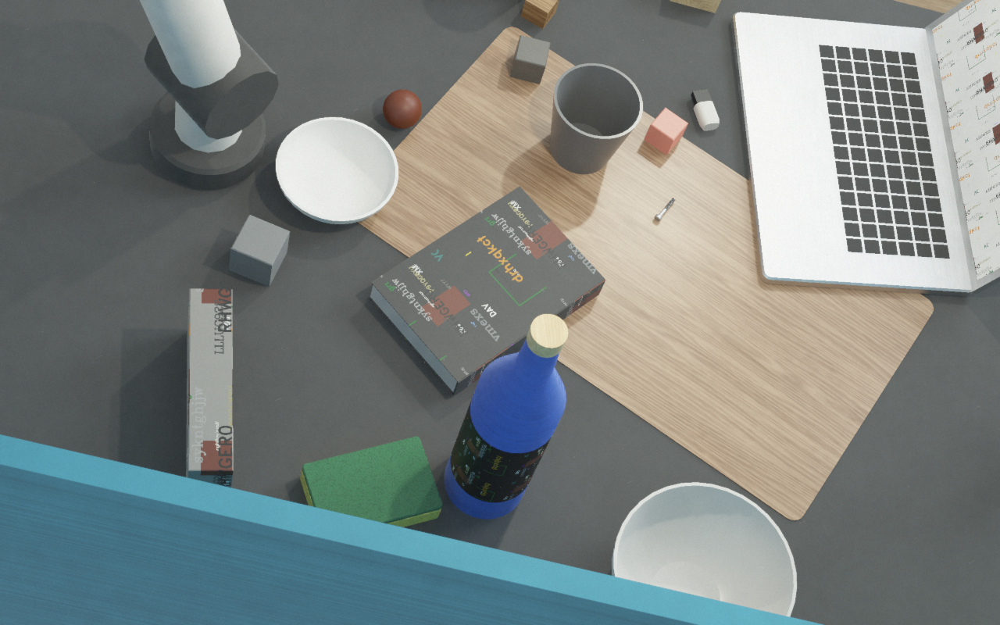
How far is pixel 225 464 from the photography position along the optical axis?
1525mm

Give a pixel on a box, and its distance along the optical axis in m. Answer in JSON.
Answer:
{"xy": [209, 387], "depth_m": 1.557}

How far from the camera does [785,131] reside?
1.892m

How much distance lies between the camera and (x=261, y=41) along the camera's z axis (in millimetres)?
1844

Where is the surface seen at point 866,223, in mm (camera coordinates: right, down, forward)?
(381, -93, 1854)

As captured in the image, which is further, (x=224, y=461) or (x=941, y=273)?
(x=941, y=273)

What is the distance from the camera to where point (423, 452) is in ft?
5.328

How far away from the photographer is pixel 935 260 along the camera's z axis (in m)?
1.847

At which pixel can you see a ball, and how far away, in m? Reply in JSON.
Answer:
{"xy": [402, 108], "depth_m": 1.789}

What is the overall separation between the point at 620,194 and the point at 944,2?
1351 millimetres

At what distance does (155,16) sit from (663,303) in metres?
0.582

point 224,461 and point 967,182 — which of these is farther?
point 967,182

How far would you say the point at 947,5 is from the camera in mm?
2965

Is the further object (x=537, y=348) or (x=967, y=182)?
(x=967, y=182)

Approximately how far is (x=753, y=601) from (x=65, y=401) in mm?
651

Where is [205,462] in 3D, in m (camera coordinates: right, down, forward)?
(-0.251, 0.128, 1.523)

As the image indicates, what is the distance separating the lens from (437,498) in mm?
1605

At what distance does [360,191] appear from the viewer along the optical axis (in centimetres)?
177.2

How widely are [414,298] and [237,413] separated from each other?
200 millimetres
